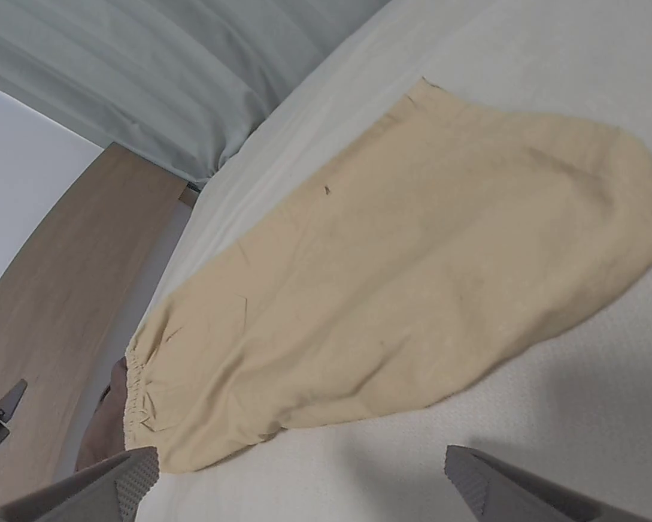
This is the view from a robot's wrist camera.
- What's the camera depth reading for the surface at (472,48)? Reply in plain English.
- The photo places the surface at (472,48) at a depth of 267 mm.
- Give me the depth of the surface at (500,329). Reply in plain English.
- The distance between the camera and the surface at (500,329) comes out to 106 mm.
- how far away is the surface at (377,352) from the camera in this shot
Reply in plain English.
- Seen from the camera, the surface at (377,352) lies at a depth of 134 mm.
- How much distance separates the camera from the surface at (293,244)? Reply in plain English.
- Measured from the camera, the surface at (293,244) is 298 mm away.
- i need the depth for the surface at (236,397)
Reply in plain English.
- Along the camera's viewing axis, the surface at (236,397) is 198 mm out.
